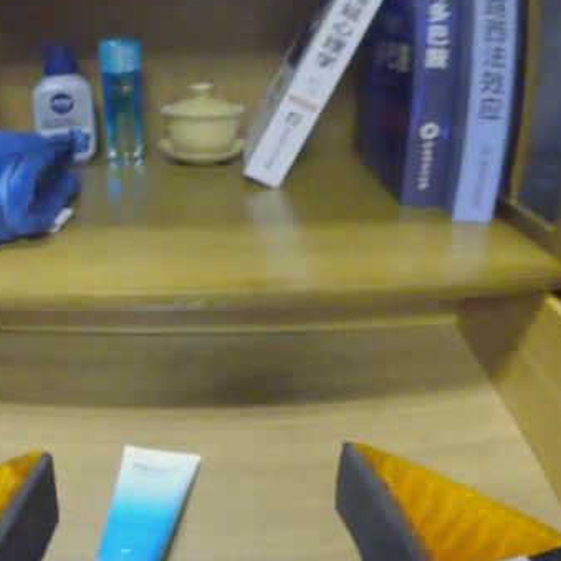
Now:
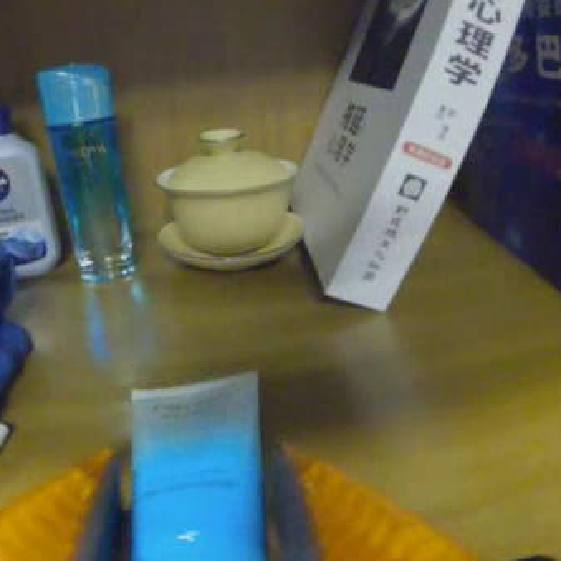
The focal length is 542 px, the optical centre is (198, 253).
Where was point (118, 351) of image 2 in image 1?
[125, 198]
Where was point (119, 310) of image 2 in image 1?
[129, 180]
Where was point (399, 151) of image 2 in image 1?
[287, 99]
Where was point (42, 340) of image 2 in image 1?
[83, 188]
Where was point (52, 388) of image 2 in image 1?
[93, 202]
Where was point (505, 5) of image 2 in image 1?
[355, 26]
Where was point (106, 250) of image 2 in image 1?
[126, 149]
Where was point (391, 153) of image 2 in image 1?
[282, 100]
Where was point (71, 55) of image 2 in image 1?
[119, 29]
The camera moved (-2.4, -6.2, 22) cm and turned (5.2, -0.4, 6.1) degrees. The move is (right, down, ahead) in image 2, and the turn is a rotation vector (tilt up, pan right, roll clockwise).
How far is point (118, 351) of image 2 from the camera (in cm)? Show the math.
Same point in image 1: (125, 198)
Lens distortion: too large to triangulate
Depth ≈ 23.4 cm
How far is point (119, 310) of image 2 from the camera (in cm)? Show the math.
Same point in image 1: (129, 180)
Lens distortion: too large to triangulate
Depth ≈ 27.2 cm
